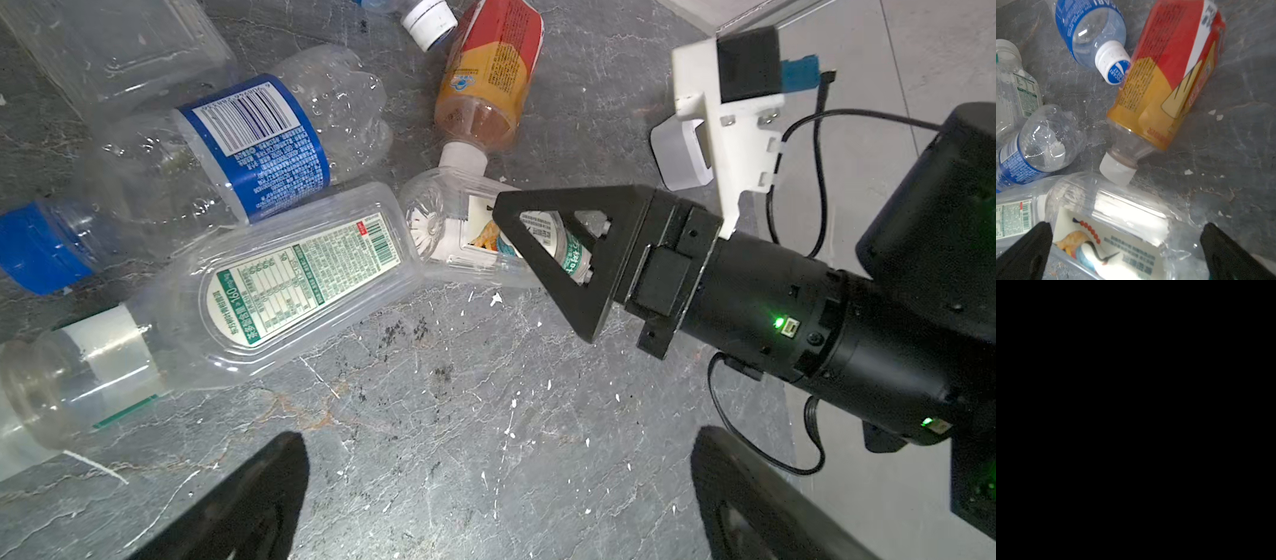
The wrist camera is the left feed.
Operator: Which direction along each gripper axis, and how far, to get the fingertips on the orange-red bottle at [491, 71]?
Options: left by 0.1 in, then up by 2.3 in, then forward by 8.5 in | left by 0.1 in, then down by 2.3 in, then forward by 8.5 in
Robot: left by 0.1 in, then up by 2.3 in, then forward by 8.5 in
